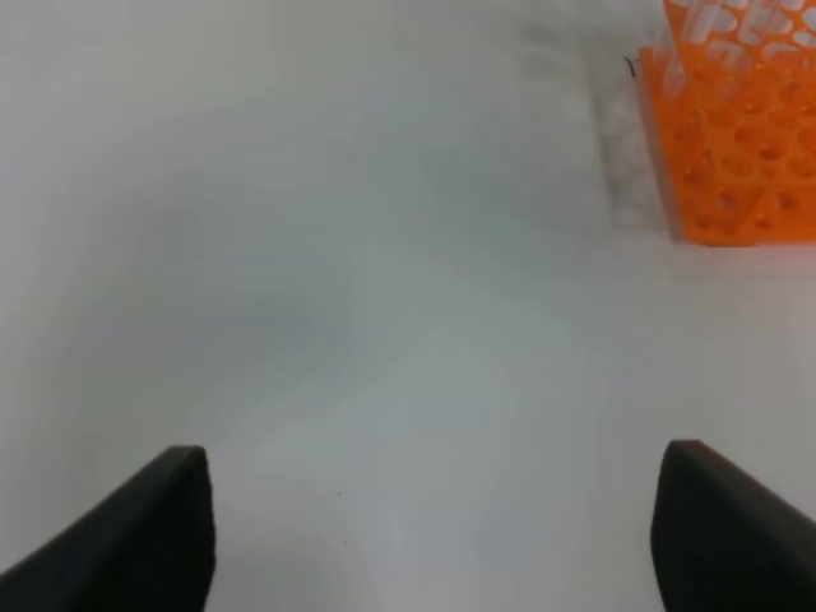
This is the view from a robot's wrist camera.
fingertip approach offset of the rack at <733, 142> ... 34.3 cm
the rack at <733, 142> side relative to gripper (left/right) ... right
